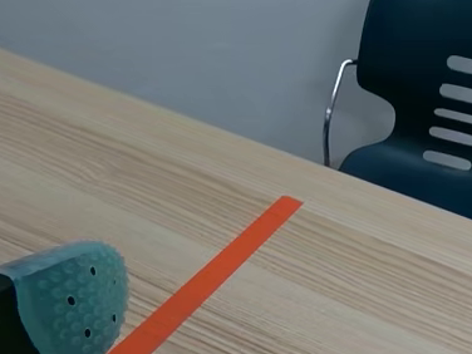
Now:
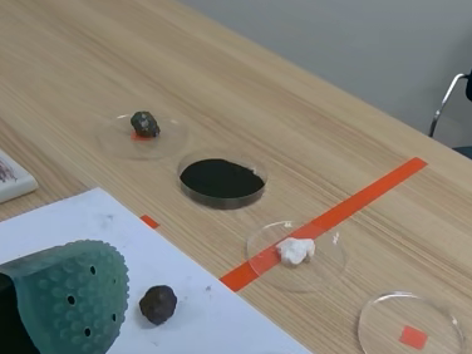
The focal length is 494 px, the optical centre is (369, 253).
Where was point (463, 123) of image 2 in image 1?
[363, 117]
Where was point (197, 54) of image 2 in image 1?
out of view
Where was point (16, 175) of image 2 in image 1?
out of view
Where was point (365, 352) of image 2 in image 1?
out of view
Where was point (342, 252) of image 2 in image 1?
out of view
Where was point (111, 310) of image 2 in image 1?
on the gripper
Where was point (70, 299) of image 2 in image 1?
on the gripper
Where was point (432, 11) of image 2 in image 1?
out of view
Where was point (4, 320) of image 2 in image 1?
on the gripper
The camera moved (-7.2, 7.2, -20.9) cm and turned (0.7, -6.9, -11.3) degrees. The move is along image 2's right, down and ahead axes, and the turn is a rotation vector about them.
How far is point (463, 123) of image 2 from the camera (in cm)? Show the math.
Match in image 1: (363, 117)
Lens distortion: small
Corrected for the turn = (363, 117) rotated by (-0.7, 6.9, 11.3) degrees = (449, 130)
Disparity in x = 449 - 463 = -14 px
Pixels from centre = 449 - 369 = 80 px
Depth = (focal length * move right - pixels from centre * move ahead) / disparity = (494 * (-7.2) - 80 * (-20.9)) / (-14) = (-3556.8 - (-1672)) / (-14) = -1884.8 / (-14) = 134.6 cm
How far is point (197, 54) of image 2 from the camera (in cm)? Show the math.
Match in image 1: out of view, so can't triangulate
Depth by eye: about 70.9 cm
